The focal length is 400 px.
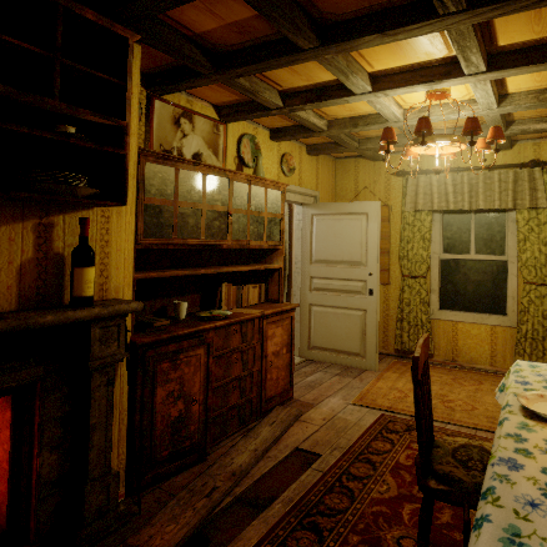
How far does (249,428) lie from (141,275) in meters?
1.66

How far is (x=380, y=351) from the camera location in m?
5.78

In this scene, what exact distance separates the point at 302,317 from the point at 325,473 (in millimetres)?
2732

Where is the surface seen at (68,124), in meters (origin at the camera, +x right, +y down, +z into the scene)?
(-1.08, -0.81, 2.20)

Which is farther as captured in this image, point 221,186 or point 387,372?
point 387,372

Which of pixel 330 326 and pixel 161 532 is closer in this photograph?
pixel 161 532

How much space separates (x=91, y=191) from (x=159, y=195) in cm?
82

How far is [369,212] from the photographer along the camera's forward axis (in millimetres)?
4844

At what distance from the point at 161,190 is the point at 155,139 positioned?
0.73m

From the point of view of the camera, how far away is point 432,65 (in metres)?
2.69

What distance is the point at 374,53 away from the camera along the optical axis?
2575mm

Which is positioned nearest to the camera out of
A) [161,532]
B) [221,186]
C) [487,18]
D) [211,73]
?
[487,18]

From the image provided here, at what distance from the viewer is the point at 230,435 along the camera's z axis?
349 cm

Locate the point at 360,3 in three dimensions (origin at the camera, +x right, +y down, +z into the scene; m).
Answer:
(0.48, -1.50, 2.02)

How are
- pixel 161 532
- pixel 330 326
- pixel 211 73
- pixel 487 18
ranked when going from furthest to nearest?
1. pixel 330 326
2. pixel 211 73
3. pixel 161 532
4. pixel 487 18

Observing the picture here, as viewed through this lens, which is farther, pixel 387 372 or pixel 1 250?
pixel 387 372

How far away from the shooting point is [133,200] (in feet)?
8.54

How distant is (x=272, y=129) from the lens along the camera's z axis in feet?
15.0

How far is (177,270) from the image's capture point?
128 inches

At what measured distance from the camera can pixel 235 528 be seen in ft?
8.08

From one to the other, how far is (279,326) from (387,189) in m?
2.83

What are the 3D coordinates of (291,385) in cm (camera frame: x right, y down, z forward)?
(21, 110, 418)

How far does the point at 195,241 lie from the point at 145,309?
67cm
